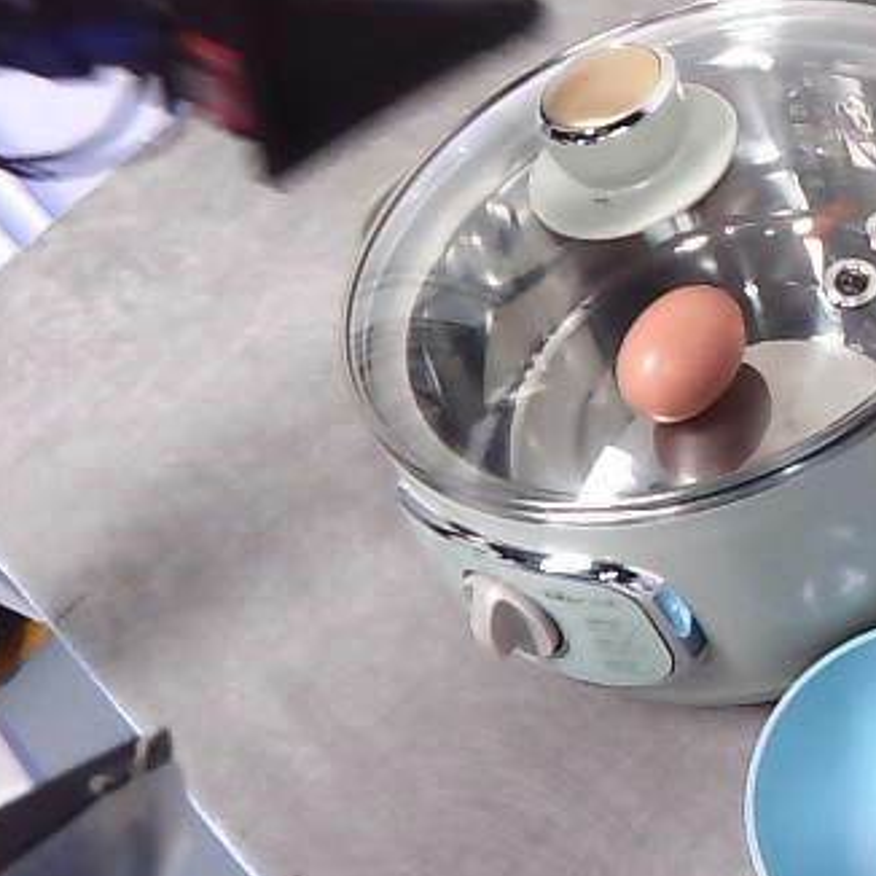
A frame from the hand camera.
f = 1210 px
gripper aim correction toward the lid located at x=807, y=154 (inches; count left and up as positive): [-3, 2]
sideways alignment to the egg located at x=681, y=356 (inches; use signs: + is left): -1
